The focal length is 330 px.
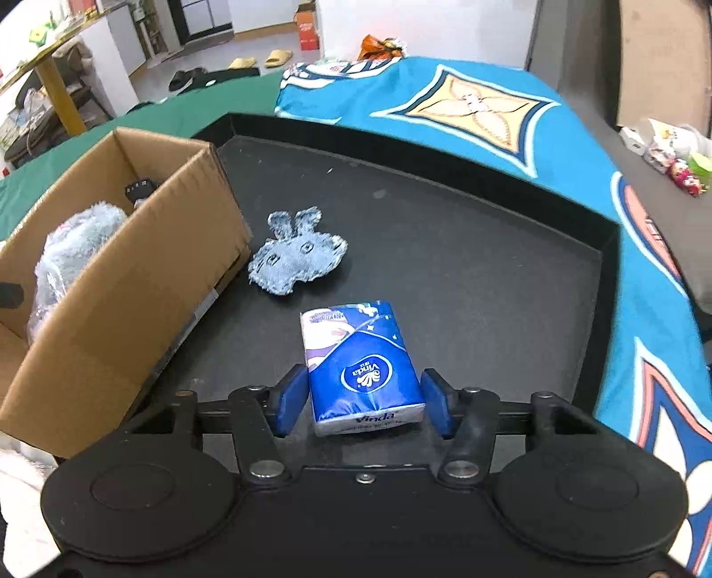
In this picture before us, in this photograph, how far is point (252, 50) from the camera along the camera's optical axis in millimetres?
1644

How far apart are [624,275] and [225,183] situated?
291mm

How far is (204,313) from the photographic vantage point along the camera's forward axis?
0.677 feet

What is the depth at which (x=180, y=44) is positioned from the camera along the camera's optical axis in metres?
2.041

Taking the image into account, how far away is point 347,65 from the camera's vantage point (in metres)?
0.413

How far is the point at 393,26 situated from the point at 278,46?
106.4cm

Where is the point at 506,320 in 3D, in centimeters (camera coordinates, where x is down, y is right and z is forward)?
(1.7, 8.9, 19.4)

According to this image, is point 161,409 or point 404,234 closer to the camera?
point 161,409

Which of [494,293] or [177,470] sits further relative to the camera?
[494,293]

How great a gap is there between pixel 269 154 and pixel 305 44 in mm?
1805

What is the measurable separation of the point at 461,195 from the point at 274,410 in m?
0.224

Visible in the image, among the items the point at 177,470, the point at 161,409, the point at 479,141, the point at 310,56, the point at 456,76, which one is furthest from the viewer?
the point at 310,56

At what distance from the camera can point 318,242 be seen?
21.3 centimetres

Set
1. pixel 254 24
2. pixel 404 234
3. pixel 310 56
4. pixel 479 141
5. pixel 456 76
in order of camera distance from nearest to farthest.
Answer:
pixel 404 234 < pixel 479 141 < pixel 456 76 < pixel 310 56 < pixel 254 24

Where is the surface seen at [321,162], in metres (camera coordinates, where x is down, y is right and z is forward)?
(-0.123, -0.041, 0.291)

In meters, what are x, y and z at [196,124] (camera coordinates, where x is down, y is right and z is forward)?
(-0.231, -0.229, 0.367)

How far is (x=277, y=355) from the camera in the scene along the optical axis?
0.633 ft

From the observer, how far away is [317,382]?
0.132 metres

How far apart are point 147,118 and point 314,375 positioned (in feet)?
1.783

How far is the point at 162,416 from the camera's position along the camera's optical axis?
75mm

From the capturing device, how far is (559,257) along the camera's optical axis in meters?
0.215

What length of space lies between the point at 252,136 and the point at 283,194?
0.122m

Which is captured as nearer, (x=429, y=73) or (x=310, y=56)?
(x=429, y=73)
